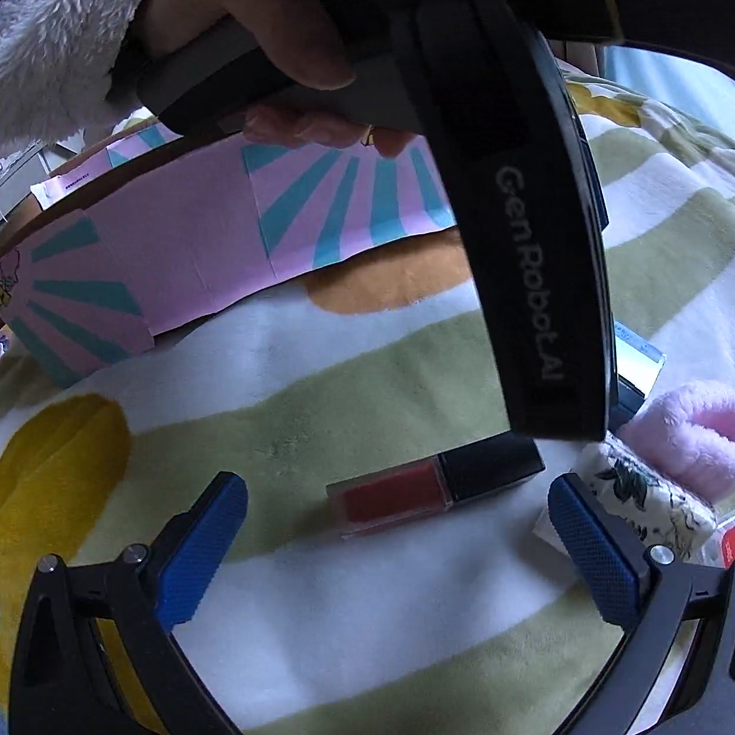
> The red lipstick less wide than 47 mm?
Yes
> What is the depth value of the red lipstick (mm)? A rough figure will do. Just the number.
124
